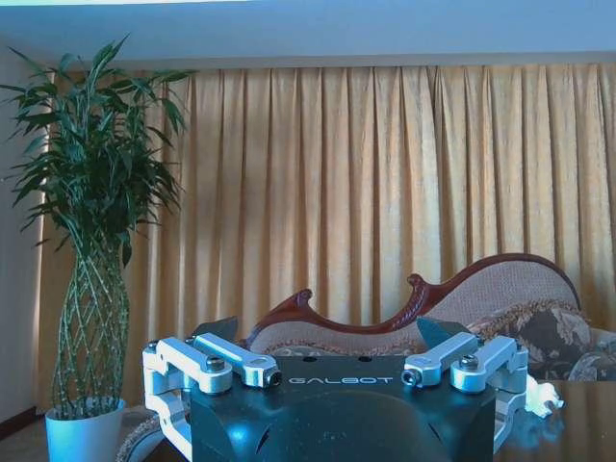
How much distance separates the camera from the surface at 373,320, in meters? Maybe 2.411 m.
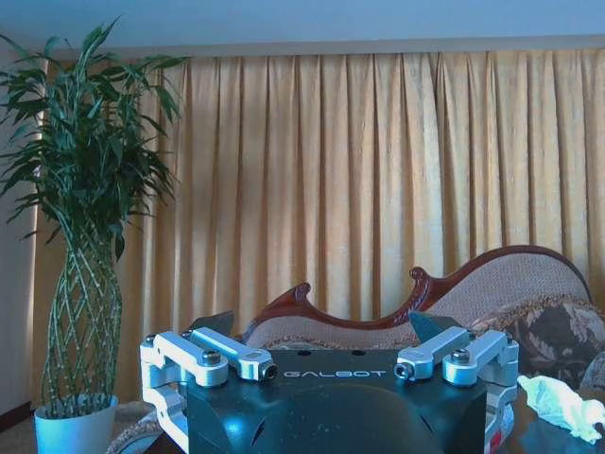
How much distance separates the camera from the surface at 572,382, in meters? Maybe 1.391 m.
